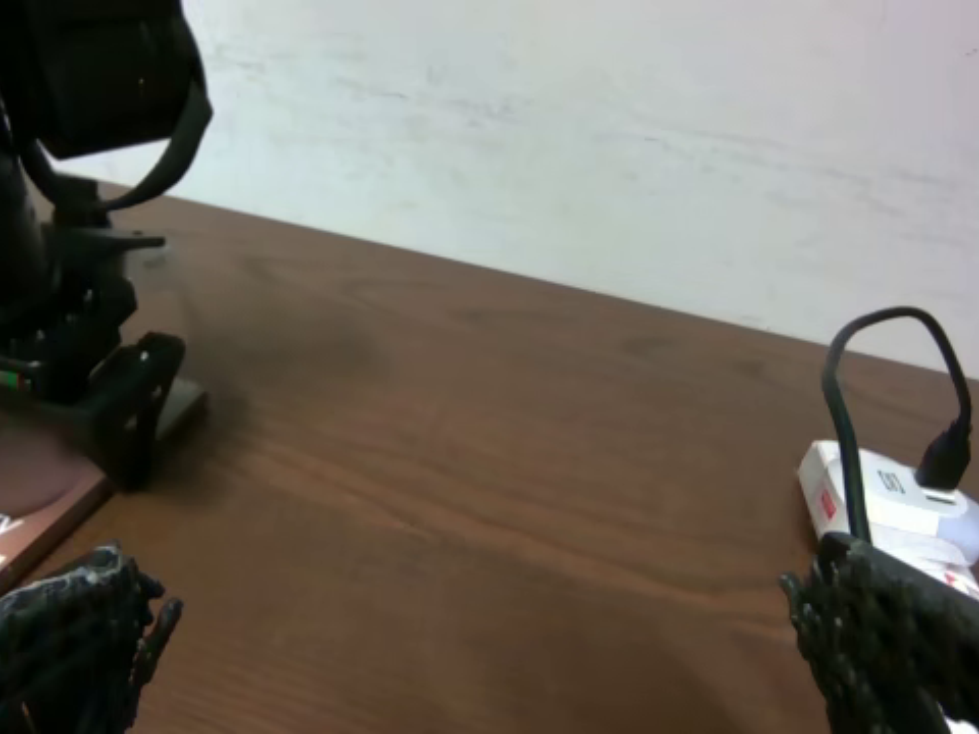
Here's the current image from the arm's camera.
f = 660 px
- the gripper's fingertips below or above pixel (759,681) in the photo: above
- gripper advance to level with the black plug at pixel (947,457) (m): 0.191
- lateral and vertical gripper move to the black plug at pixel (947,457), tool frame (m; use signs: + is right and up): [+0.228, -0.096]
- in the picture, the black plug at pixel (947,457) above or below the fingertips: above
